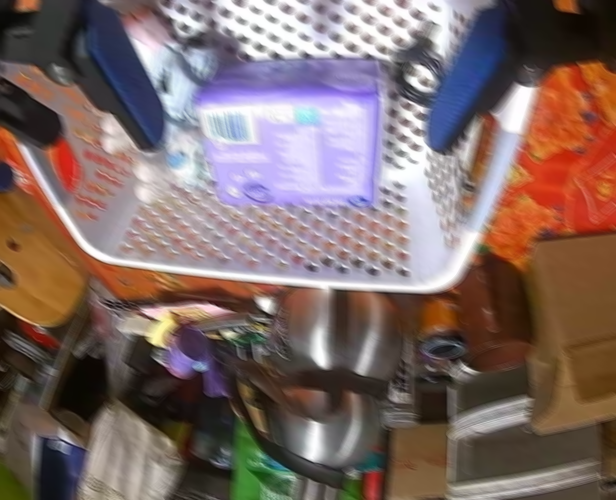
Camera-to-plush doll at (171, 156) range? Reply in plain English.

The estimated depth of the plush doll at (171, 156) from the camera is 22.6 cm.

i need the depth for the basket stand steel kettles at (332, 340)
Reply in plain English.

The estimated depth of the basket stand steel kettles at (332, 340) from the camera is 34.8 cm.

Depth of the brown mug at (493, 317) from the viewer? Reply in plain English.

The range from the camera to the brown mug at (493, 317) is 33.3 cm.

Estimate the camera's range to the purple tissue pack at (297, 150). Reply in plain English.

The distance between the lens and the purple tissue pack at (297, 150) is 21.8 cm.

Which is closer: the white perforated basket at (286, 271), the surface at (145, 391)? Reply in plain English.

Comparing how far the white perforated basket at (286, 271) and the surface at (145, 391) are from the camera, the nearer is the white perforated basket at (286, 271).

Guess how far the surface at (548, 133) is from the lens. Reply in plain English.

The depth of the surface at (548, 133) is 25.3 cm.

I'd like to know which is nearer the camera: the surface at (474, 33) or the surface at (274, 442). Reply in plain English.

Comparing the surface at (474, 33) with the surface at (274, 442), the nearer to the camera is the surface at (474, 33).

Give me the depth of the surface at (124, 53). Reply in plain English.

The distance from the camera to the surface at (124, 53) is 7.5 cm.

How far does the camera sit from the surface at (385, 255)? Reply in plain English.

The depth at the surface at (385, 255) is 26.4 cm.

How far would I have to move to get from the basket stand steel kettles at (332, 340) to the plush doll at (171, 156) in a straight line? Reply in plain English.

Taking depth into account, the basket stand steel kettles at (332, 340) and the plush doll at (171, 156) are 23.1 cm apart.

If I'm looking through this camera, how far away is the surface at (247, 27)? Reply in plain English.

The range from the camera to the surface at (247, 27) is 21.8 cm.

